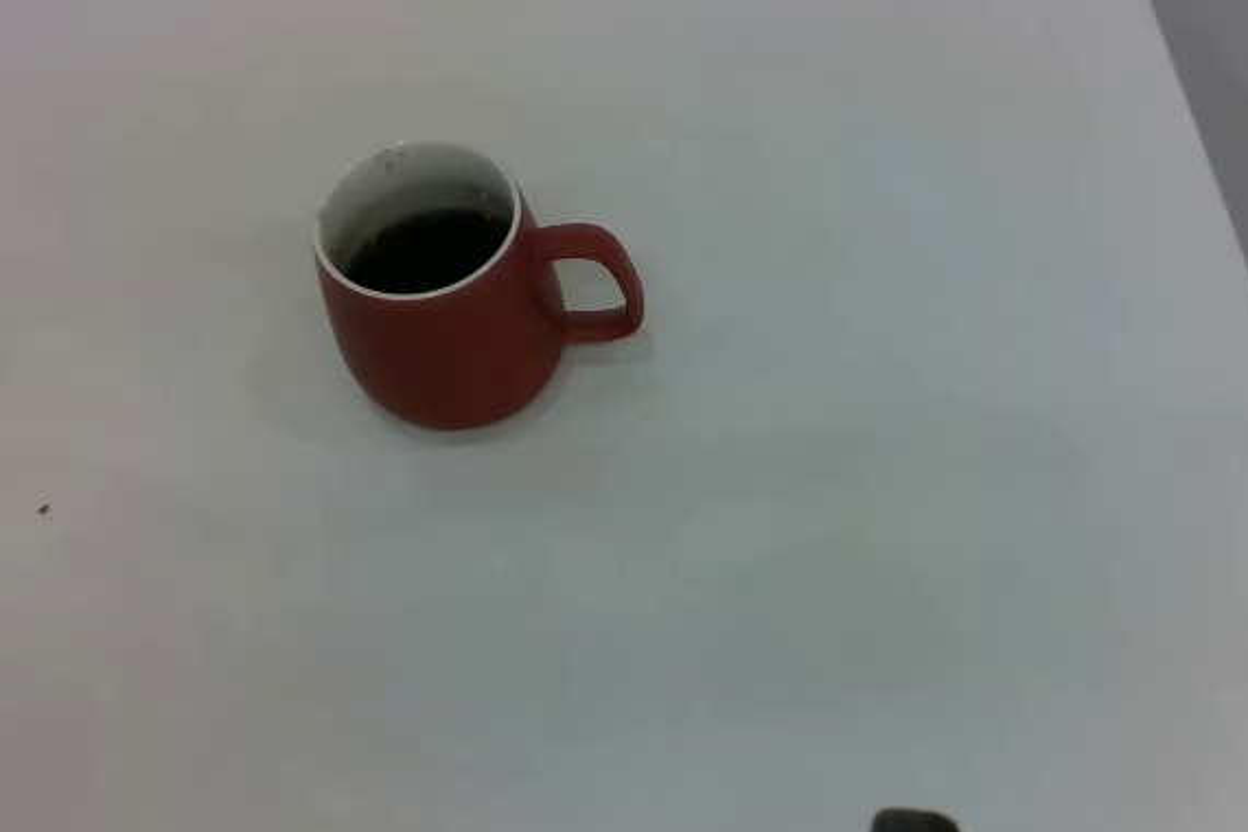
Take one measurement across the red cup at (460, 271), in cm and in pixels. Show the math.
True size: about 11.1 cm
Opposite edges: (379, 153), (541, 389)
Apparent size = sqrt((541 - 379)^2 + (389 - 153)^2) = 286 px
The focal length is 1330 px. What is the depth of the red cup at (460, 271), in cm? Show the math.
Depth = focal length * true size / apparent size = 1330 * 11.1 / 286 = 51.6 cm
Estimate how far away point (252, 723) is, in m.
0.50
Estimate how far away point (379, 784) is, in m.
0.48
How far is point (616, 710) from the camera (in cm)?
49.6
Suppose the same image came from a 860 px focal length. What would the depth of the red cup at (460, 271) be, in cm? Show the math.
Depth = focal length * true size / apparent size = 860 * 11.1 / 286 = 33.4 cm
